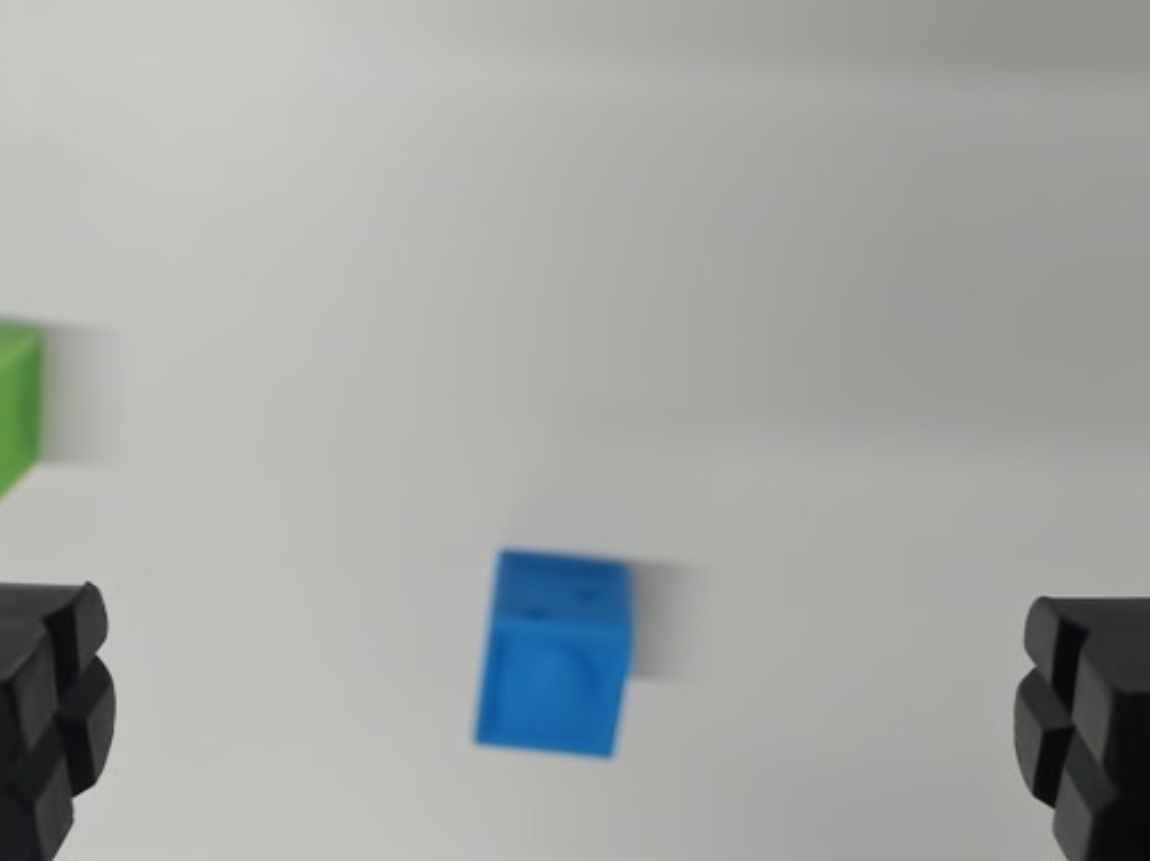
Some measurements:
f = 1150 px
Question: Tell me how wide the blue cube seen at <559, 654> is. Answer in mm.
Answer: about 53 millimetres

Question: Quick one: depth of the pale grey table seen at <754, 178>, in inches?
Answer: about 16.8 inches

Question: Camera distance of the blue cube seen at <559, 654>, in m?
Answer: about 0.423 metres

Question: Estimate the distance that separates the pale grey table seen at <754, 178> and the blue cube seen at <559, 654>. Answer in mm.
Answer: about 189 millimetres

